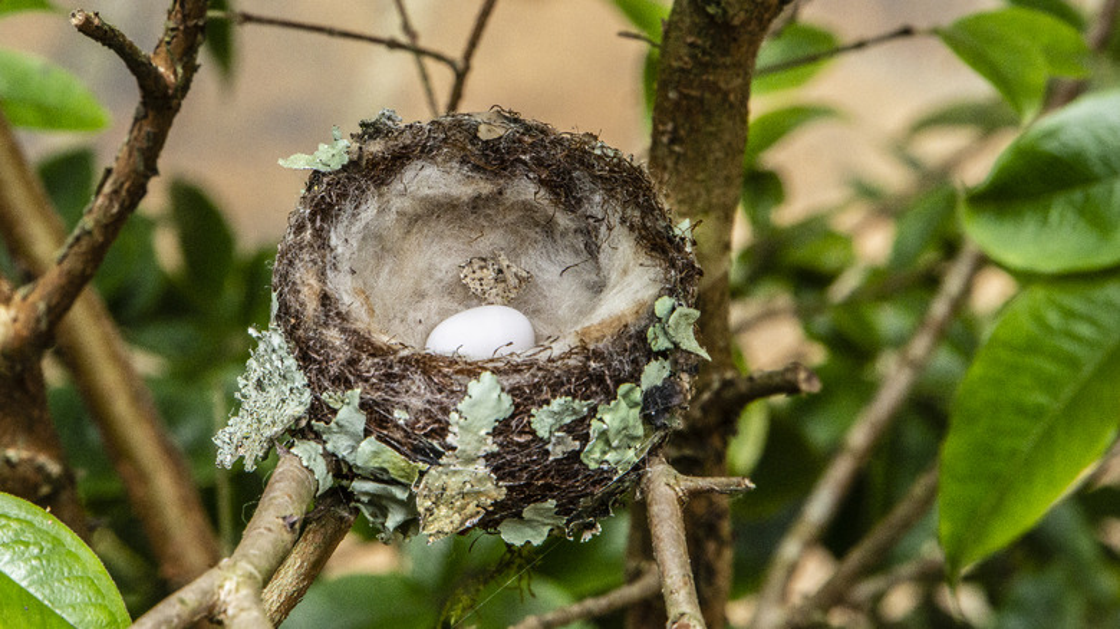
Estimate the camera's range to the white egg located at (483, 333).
20.9cm

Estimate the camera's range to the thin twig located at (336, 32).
18.2cm

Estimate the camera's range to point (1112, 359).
19.0cm

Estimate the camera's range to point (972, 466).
19.1cm

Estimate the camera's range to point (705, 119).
16.9cm

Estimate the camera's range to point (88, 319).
20.2cm

